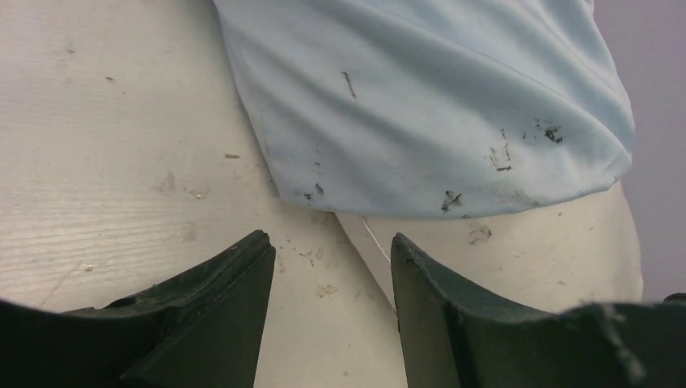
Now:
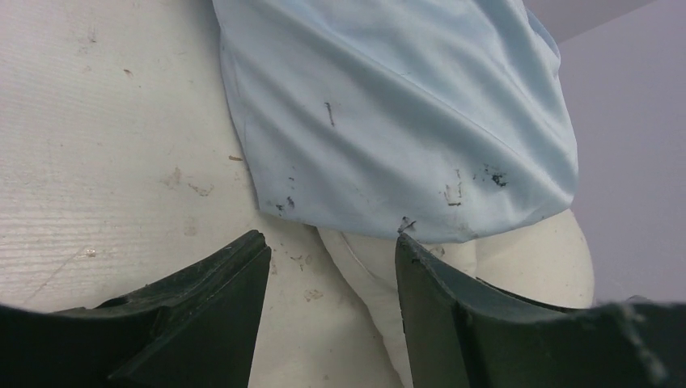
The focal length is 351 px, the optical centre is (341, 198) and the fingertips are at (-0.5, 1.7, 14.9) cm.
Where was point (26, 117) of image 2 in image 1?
[9, 139]
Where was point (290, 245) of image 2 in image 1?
[299, 241]
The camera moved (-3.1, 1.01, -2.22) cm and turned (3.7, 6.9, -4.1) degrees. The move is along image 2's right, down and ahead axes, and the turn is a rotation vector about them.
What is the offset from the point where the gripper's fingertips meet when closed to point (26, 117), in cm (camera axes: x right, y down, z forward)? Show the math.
In image 1: (9, 139)
Lens distortion: small
Without the rotation = (9, 139) rotated by (-3.7, -6.9, 4.1) degrees = (-72, 128)
Disparity in x = -72 - 26 = -98 px
Pixels from centre = -72 - 341 = -413 px
Depth = (focal length · move right - pixels from centre · move ahead) / disparity = (351 · (-3.1) - (-413) · (-2.22)) / (-98) = (-1088.1 - 916.86) / (-98) = -2004.96 / (-98) = 20.5 cm
Right of the camera ≈ -18.7 cm
Down from the camera ≈ -4.8 cm
From the fingertips = (right, down, depth) - fingertips = (-18.7, -4.8, 20.5) - (-0.5, 1.7, 14.9) = (-18.2, -6.5, 5.6) cm
Between the fingers? no
